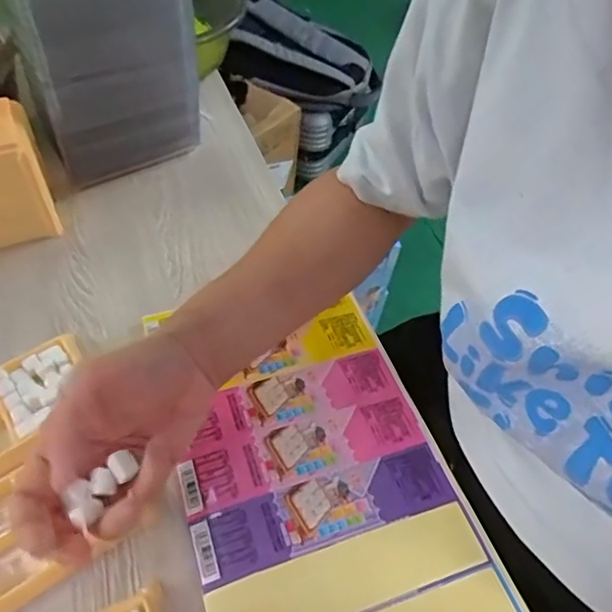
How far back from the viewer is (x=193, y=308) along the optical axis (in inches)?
12.76

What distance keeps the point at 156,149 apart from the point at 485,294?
0.39 meters

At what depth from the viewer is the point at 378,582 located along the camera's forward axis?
1.067 feet

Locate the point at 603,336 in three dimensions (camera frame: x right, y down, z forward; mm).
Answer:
(123, 12, 231)

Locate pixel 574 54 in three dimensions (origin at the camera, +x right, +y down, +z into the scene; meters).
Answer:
(0.107, -0.101, 0.216)

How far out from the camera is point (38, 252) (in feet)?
1.54

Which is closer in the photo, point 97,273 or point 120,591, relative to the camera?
point 120,591

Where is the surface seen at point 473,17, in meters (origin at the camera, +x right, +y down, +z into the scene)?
(0.078, -0.135, 0.247)

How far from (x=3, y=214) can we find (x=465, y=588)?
0.43 m

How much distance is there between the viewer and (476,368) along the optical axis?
0.991 ft

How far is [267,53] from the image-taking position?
4.397 feet

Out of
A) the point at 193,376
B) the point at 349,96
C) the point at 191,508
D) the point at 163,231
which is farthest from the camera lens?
the point at 349,96

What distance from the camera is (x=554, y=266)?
25.1 centimetres

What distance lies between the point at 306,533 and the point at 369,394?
109mm

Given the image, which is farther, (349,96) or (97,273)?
(349,96)

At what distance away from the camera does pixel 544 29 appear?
0.22 m

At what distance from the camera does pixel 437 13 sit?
26.6 centimetres

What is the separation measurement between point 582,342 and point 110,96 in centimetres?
42.5

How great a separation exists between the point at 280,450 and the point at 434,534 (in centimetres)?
10.9

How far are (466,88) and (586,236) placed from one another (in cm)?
9.2

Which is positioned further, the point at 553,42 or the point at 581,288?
the point at 581,288

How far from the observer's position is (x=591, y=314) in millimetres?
236

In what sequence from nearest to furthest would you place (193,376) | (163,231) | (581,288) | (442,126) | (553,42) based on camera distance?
(553,42) → (581,288) → (442,126) → (193,376) → (163,231)
